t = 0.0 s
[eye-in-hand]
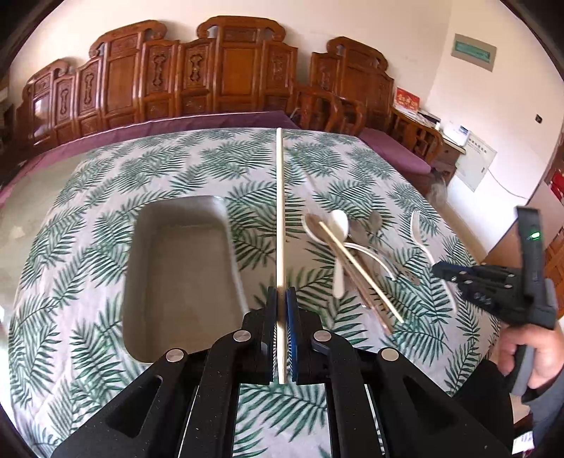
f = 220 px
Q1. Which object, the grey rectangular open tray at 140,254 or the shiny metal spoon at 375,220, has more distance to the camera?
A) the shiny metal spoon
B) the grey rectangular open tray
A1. A)

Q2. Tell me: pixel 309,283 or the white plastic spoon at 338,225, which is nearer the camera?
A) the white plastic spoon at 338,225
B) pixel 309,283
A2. B)

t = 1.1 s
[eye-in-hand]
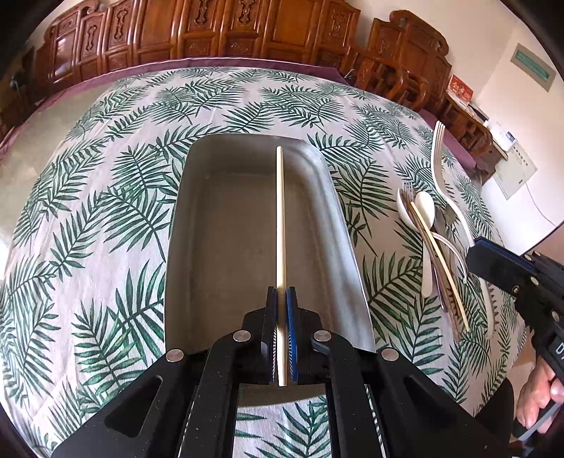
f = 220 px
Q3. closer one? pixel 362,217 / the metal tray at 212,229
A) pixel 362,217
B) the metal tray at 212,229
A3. B)

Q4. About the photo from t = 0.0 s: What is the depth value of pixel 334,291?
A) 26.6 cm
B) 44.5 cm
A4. A)

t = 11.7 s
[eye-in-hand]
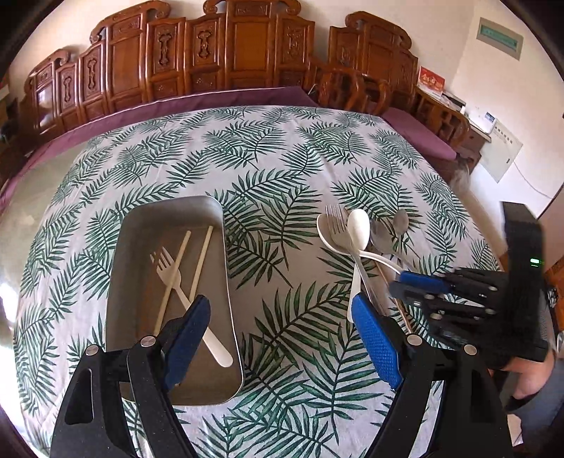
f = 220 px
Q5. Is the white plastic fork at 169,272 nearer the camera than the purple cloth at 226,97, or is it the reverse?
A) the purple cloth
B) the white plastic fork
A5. B)

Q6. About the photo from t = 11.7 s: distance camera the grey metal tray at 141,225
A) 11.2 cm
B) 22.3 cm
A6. B)

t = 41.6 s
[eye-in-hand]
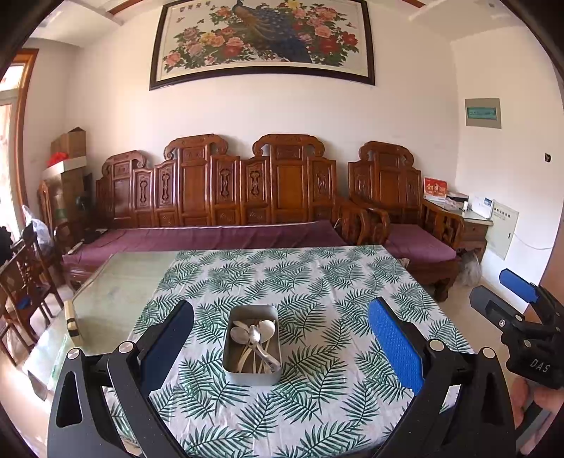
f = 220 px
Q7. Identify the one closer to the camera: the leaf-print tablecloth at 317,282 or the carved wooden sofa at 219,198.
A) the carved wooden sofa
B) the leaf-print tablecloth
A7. B)

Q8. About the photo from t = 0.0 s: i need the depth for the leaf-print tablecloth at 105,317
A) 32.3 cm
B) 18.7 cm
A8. B)

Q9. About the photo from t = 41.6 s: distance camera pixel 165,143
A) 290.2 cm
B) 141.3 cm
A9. B)

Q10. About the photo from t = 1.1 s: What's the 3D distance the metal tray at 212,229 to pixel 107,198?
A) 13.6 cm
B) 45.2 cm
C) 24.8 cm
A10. A)

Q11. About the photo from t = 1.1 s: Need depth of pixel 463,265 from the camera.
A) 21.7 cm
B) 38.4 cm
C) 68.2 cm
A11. A)

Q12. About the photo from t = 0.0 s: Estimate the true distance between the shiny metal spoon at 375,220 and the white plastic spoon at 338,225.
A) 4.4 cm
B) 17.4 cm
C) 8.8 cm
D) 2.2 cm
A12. C)

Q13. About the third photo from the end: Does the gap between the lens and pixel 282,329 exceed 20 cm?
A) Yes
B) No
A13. B)

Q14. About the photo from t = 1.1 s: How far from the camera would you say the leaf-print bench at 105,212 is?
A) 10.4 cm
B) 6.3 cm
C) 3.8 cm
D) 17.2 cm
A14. D)

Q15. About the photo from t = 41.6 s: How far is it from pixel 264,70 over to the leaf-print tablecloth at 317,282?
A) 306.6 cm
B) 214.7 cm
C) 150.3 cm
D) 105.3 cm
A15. C)

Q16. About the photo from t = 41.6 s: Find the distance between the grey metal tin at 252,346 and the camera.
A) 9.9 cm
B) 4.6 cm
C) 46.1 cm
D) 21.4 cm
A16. C)

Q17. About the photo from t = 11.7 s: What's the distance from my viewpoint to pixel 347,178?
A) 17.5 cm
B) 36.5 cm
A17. B)

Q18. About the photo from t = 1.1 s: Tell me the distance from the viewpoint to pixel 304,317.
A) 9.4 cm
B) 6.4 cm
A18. A)

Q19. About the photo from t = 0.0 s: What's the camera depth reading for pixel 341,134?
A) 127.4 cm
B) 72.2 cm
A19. B)

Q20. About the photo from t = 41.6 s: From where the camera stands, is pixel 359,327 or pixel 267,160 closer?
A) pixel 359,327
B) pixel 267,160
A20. A)

